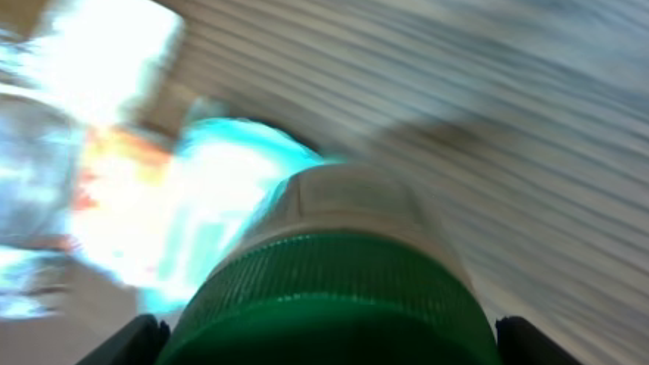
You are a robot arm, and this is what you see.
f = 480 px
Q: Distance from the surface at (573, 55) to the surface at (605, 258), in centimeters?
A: 8.8 centimeters
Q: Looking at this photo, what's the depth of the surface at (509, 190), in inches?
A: 8.2 inches
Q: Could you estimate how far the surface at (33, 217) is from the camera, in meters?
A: 0.270 meters
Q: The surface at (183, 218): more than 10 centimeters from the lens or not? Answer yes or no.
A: Yes
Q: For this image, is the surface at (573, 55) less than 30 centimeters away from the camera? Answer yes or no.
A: Yes
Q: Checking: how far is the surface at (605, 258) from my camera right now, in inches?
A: 7.9 inches
